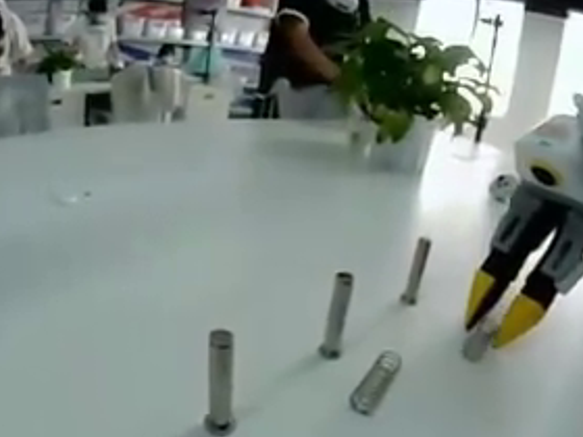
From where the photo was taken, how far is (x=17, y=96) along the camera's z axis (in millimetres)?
983

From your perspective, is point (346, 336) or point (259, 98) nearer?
point (346, 336)

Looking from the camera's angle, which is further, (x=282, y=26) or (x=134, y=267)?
(x=282, y=26)

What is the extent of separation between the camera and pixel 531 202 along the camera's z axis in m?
0.324

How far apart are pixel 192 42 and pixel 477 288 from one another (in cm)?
437.3

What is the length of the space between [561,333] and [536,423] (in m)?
0.147

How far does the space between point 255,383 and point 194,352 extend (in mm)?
47

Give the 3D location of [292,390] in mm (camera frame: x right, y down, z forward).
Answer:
(-1, 101, 247)

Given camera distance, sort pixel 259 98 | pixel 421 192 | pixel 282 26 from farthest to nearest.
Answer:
pixel 259 98 → pixel 282 26 → pixel 421 192

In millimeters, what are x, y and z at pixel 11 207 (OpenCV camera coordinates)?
(-357, -23, 479)

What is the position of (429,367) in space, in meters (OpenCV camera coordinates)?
(0.094, 0.102, 0.280)

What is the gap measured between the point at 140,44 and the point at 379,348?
4761 mm

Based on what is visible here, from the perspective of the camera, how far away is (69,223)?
1.475 feet

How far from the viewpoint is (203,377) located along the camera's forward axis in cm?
24.8

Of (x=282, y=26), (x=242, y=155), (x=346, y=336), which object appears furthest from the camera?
(x=282, y=26)

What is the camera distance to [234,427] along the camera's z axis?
0.698 ft

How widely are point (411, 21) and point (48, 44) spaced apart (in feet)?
13.913

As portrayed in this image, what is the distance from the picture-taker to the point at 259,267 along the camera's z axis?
0.403 m

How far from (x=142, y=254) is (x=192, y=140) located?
646mm

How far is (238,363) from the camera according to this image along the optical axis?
0.267 meters

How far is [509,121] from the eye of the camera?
4332 mm

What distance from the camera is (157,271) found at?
370mm

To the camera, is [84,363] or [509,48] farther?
[509,48]
